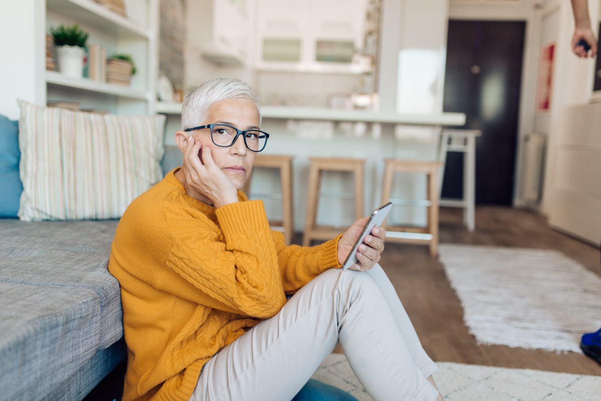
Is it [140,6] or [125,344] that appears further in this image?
[140,6]

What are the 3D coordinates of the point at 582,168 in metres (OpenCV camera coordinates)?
(2.33, -0.27, 4.10)

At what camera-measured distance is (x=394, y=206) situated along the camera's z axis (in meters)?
4.05

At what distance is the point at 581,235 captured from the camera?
4102 mm

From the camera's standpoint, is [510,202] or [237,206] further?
[510,202]

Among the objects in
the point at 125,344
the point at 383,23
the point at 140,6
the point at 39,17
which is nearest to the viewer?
the point at 125,344

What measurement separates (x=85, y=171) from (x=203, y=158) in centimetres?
102

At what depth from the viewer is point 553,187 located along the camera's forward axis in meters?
4.70

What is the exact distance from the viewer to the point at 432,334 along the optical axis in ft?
6.59

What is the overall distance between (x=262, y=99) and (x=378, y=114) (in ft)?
11.5

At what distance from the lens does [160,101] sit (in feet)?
11.9

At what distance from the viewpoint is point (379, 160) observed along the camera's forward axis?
3.84m

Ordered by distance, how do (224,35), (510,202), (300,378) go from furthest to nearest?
(510,202) > (224,35) > (300,378)

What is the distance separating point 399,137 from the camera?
381cm

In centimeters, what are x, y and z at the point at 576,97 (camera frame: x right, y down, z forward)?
(270, -101, 485)

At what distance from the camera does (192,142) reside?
3.61 feet

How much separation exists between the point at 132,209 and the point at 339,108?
14.3ft

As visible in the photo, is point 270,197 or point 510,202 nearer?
point 270,197

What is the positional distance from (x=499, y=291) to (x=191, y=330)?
205 centimetres

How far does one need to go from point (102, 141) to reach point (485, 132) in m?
5.42

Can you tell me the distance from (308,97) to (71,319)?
5.78 metres

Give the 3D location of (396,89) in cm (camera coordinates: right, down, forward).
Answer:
(77, -89, 401)

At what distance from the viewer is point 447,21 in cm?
618
